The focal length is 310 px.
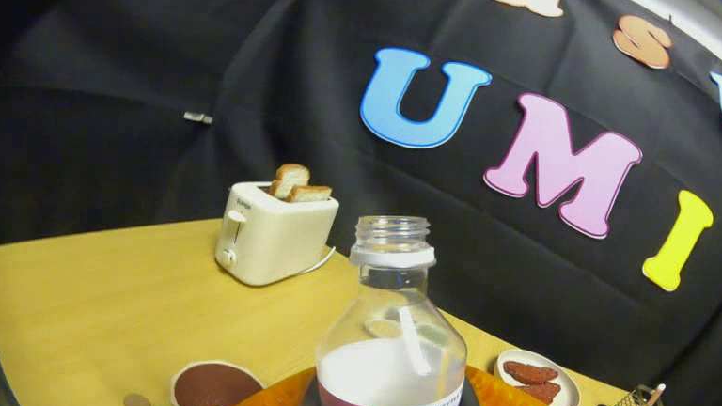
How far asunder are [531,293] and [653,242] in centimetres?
36.9

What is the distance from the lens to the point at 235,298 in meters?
0.44

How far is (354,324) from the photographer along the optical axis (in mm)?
101

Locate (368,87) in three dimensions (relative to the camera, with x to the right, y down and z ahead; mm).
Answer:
(11, -373, 813)

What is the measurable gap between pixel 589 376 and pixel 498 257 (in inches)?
20.11

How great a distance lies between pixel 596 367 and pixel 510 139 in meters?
0.75

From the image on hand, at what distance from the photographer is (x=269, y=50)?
0.98 metres

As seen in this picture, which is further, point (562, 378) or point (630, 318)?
point (630, 318)

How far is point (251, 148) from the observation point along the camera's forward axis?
977 millimetres

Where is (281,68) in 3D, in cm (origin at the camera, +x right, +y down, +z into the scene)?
(-28.3, -54.0, 95.1)

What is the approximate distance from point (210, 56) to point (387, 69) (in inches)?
26.75

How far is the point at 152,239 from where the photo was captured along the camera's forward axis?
1.776 ft

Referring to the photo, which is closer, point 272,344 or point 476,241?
point 272,344

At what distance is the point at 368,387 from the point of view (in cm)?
8.5

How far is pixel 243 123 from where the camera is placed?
99.1 cm

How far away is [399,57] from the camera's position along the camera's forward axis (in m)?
0.78

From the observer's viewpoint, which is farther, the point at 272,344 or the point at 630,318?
the point at 630,318

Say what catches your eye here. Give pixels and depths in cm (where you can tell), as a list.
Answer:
- wooden table [97, 306]
- cup [214, 391]
- clear uncapped bottle [390, 306]
- cream toaster [274, 236]: 48.1 cm
